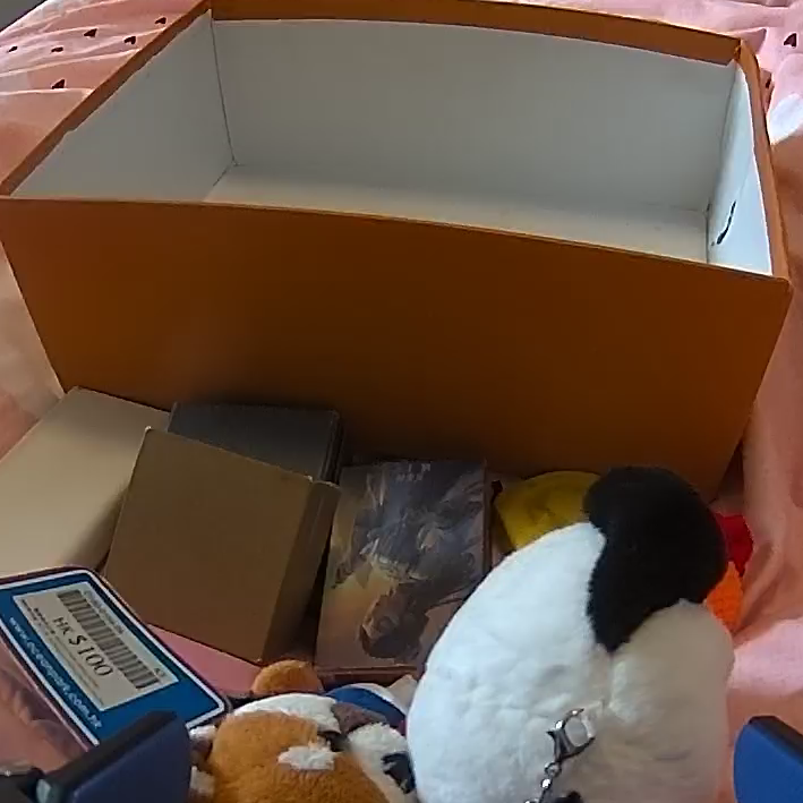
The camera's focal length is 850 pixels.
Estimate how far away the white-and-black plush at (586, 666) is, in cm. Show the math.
Actual size ≈ 5.8 cm
Opposite edges: (443, 631), (726, 701)
Size in the image = sqrt((726 - 443)^2 + (701 - 631)^2) = 292 px
Depth = focal length * actual size / size in the image = 850 * 5.8 / 292 = 16.9 cm
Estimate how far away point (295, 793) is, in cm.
16.0
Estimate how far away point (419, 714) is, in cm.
17.1
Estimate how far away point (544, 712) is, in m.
0.155
